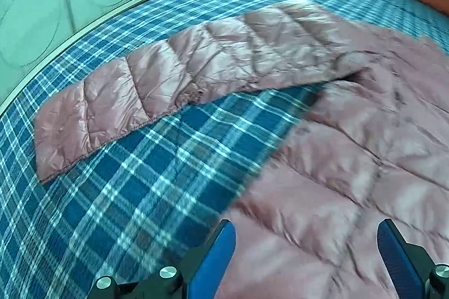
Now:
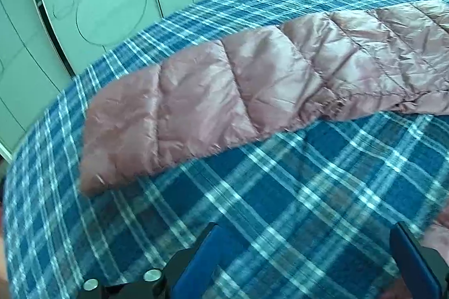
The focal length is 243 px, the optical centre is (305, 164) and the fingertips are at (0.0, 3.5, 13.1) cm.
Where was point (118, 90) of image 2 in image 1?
[57, 104]
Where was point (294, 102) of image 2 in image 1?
[171, 96]
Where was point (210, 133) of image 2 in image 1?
[121, 123]
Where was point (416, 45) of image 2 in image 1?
[270, 40]
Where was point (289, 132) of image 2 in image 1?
[170, 116]
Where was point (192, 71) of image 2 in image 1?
[106, 83]
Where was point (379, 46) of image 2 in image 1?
[238, 45]
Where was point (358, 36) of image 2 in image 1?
[224, 40]
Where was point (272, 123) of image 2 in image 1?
[158, 111]
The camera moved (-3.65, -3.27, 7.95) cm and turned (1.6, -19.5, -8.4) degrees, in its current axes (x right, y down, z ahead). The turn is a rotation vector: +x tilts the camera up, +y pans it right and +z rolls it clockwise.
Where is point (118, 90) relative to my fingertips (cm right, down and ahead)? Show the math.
Match in image 1: (57, 104)
Lens distortion: too large to triangulate
Depth by eye: about 15.4 cm
Right of the camera: about -15.9 cm
Down from the camera: about -6.3 cm
Offset = (right, down, depth) - fingertips = (-15.9, -6.3, 15.4) - (0.0, 3.5, 13.1) = (-15.9, -9.8, 2.3) cm
Between the fingers? no
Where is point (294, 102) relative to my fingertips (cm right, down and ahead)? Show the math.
Match in image 1: (171, 96)
Lens distortion: too large to triangulate
Depth by eye: about 15.8 cm
Right of the camera = (x - centre x) * depth / focal length = (294 - 305) * 15.8 / 243 = -0.7 cm
Down from the camera = (y - centre y) * depth / focal length = (102 - 164) * 15.8 / 243 = -4.0 cm
Offset = (right, down, depth) - fingertips = (-0.7, -4.0, 15.8) - (0.0, 3.5, 13.1) = (-0.7, -7.5, 2.7) cm
Between the fingers? no
